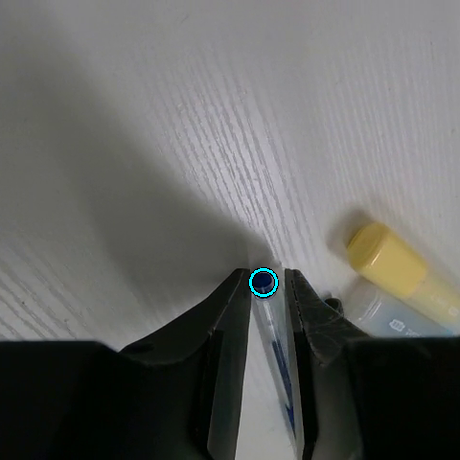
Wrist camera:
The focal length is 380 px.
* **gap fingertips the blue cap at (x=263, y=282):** 0.3cm.
